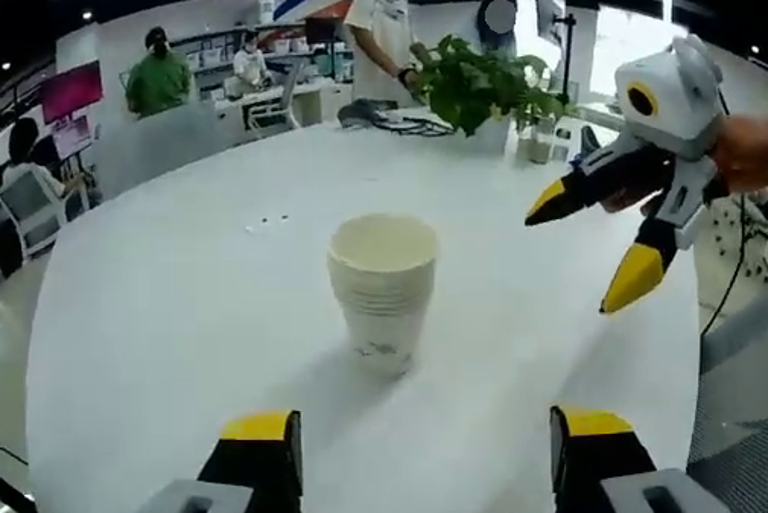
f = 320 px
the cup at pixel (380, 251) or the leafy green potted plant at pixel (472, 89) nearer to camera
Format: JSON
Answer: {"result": "cup"}
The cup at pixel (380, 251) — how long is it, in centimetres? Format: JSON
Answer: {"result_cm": 12.2}
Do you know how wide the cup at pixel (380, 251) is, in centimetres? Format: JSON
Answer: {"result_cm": 6.3}
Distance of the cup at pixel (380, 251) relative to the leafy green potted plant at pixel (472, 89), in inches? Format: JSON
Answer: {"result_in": 23.8}
